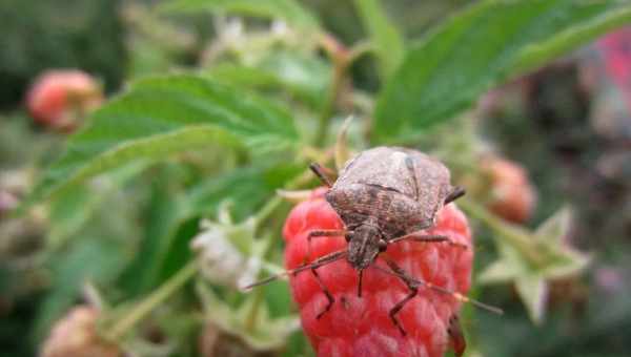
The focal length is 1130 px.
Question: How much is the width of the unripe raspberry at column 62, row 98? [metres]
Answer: 0.014 m

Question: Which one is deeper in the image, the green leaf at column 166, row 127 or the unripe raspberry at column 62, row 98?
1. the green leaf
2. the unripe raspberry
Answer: 2

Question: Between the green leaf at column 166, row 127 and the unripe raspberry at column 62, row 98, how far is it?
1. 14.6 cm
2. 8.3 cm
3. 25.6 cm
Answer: 2

